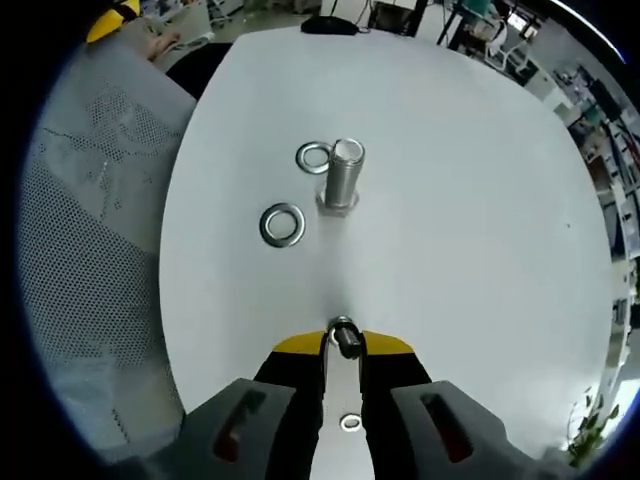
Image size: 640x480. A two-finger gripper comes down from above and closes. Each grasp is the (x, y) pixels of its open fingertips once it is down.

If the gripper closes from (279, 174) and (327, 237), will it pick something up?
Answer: No

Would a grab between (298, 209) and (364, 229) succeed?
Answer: No

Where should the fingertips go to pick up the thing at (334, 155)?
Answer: [[310, 174], [372, 189]]

